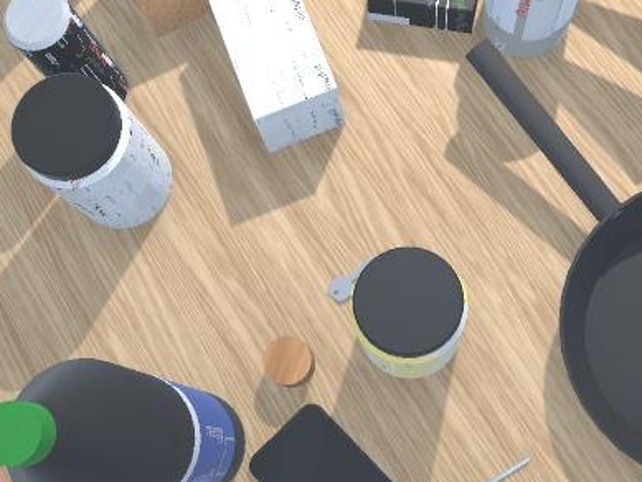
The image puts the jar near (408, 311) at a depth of 548 mm.
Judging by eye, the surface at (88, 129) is 606 mm from the camera.
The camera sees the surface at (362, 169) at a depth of 716 mm.
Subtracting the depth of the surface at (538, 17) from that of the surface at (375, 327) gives -107 mm.
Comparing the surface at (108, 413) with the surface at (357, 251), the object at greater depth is the surface at (357, 251).
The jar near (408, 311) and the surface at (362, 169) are 201 mm apart.
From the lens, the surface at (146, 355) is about 696 mm away.
